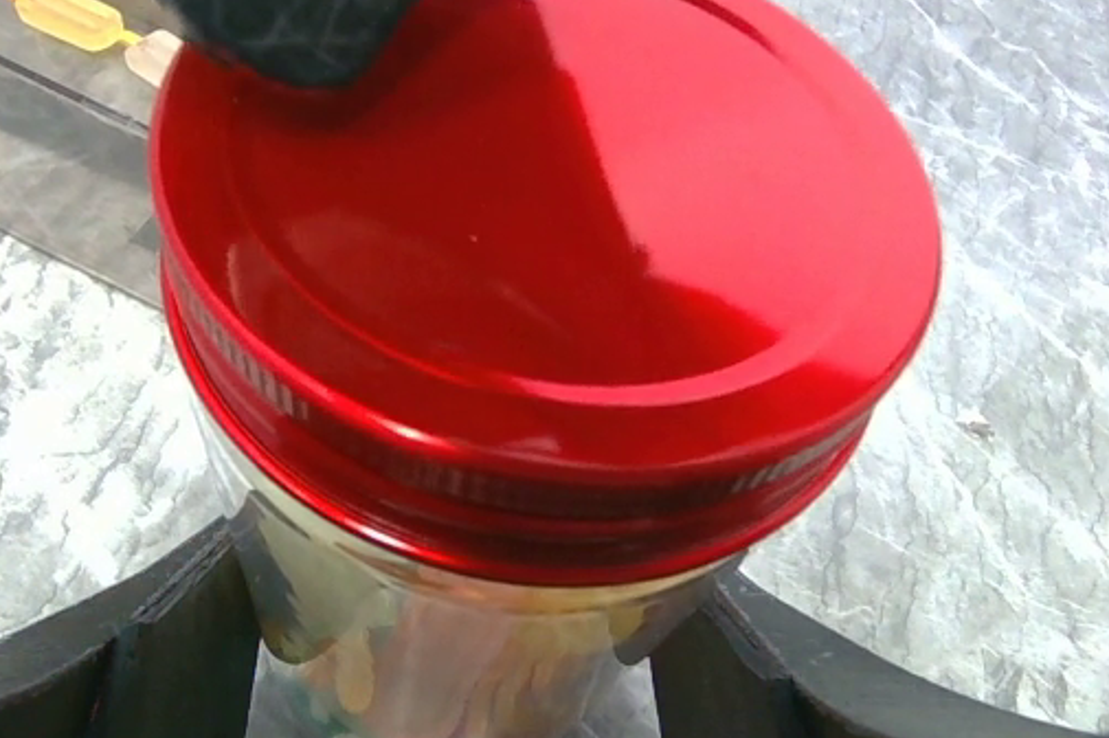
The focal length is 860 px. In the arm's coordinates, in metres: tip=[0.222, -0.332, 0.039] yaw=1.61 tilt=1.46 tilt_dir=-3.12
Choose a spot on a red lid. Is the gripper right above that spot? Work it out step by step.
Red lid: pixel (547, 231)
Going straight down, the gripper lands at: (465, 536)
Gap right in the picture ≈ -0.004 m
Gap up in the picture ≈ -0.017 m, ignoring height (the point only appears above the landing spot because of the viewpoint)
Picture right, in the arm's axes = (cos(yaw), sin(yaw)) = (cos(1.61), sin(1.61)) = (-0.039, 0.999)
Picture up, in the arm's axes = (-sin(yaw), cos(yaw)) = (-0.999, -0.039)
Move = gap right * picture right + gap up * picture up = -0.004 * (-0.039, 0.999) + (-0.017) * (-0.999, -0.039) = (0.017, -0.003) m
New position = tip + move = (0.222, -0.332) + (0.017, -0.003) = (0.239, -0.335) m
Distance to move = sqrt(0.017^2 + (-0.003)^2) = 0.017 m
Lined up (within 0.02 m)? 0.017 < 0.02, so yes
